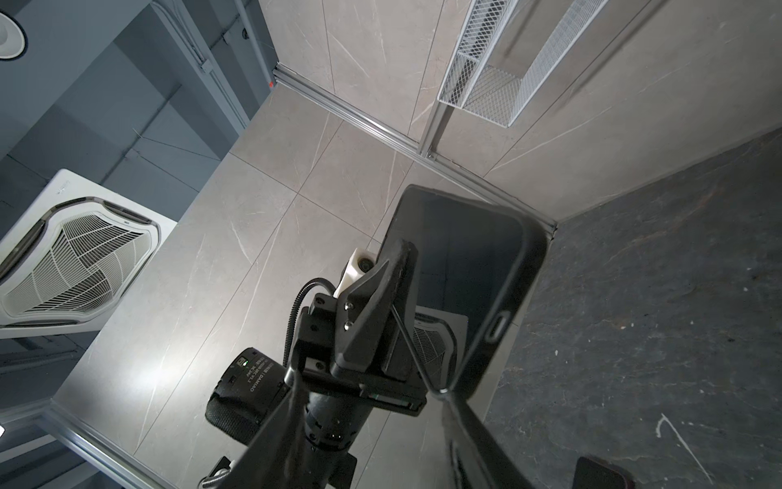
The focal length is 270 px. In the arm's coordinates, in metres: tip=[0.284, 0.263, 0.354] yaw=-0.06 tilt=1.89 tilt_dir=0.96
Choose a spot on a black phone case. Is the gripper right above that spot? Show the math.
Black phone case: pixel (527, 271)
Spot straight below the gripper: below the picture
Error right in the picture ≈ 0.060 m
Error up in the picture ≈ -0.016 m, ignoring height (the point only appears above the landing spot because of the viewpoint)
Picture right, in the arm's axes = (cos(yaw), sin(yaw)) = (cos(-0.06), sin(-0.06)) = (0.998, -0.060)
Picture up, in the arm's axes = (-sin(yaw), cos(yaw)) = (0.060, 0.998)
Move = error right × picture right + error up × picture up = 0.060 × (0.998, -0.060) + (-0.016) × (0.060, 0.998) = (0.059, -0.020) m
New position = tip + move = (0.284, 0.263) + (0.059, -0.020) = (0.343, 0.243) m
Length of the move = √(0.059² + (-0.020)²) = 0.062 m
Lined up (within 0.02 m)? 0.062 ≥ 0.02, so no
